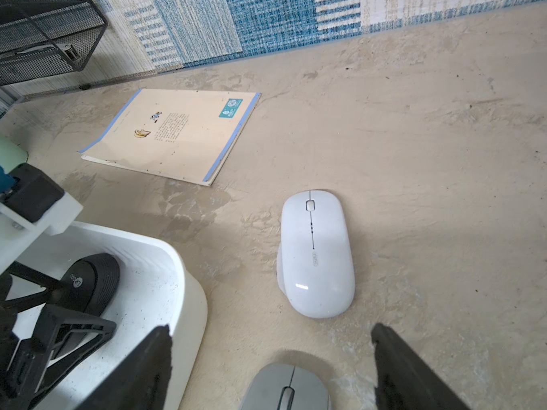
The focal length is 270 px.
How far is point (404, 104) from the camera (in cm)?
32.7
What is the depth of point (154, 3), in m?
0.482
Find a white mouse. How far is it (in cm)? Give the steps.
Position in the image: (315, 268)
Edge pixels: (306, 191), (320, 318)
Size in the image = sqrt((320 - 306)^2 + (318 - 191)^2) = 128 px
Physical size ≈ 11.0 cm
Distance from the camera = focal length * physical size / size in the image = 270 * 11.0 / 128 = 23.2 cm
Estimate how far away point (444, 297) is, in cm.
21.1
